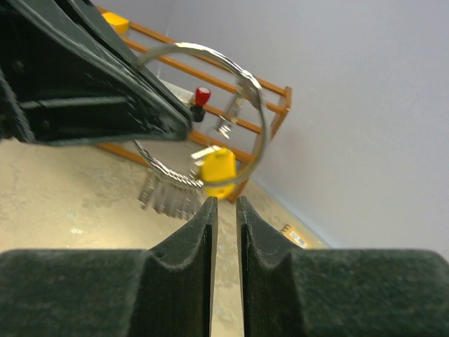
Need depth of the yellow tag located at (219, 168) from the camera. In centimetres, please. Just the number.
Answer:
16.6
How far do the fingertips need to slide left or right to match up with the yellow tag located at (219, 168)? In centimetres, please.
Answer:
0.5 left
